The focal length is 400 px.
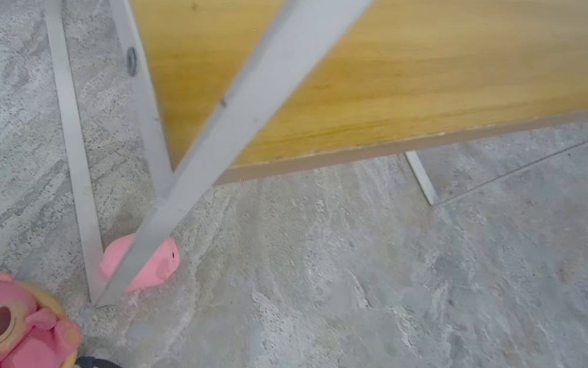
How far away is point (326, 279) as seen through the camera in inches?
11.73

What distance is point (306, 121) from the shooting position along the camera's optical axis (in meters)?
0.119

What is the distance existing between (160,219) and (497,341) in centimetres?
32.2

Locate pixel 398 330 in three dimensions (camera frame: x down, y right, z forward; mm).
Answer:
(96, 68, 313)

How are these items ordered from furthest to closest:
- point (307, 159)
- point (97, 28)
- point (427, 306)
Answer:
point (427, 306) → point (97, 28) → point (307, 159)

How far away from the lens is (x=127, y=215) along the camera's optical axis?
0.238 metres

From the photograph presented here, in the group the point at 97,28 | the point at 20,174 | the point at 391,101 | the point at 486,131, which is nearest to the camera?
the point at 391,101

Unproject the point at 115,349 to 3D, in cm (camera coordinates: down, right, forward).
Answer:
(8.8, -9.9, 20.8)

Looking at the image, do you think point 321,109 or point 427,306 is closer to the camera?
point 321,109

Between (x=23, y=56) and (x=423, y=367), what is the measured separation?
346 millimetres

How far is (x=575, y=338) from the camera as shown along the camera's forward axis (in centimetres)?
40.0

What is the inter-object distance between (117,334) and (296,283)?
124 mm

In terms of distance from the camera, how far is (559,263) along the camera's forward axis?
429 mm

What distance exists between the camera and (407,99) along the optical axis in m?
0.145

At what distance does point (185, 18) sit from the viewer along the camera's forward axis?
0.372 feet

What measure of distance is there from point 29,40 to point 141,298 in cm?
19.0

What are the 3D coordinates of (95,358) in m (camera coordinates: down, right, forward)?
(0.086, -0.102, 0.190)

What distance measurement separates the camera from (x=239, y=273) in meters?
0.265

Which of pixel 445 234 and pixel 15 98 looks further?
pixel 445 234

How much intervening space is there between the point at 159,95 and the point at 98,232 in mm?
158

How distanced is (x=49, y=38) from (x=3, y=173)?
10.6cm

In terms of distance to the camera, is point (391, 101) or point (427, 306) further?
point (427, 306)

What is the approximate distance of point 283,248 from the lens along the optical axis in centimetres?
28.9
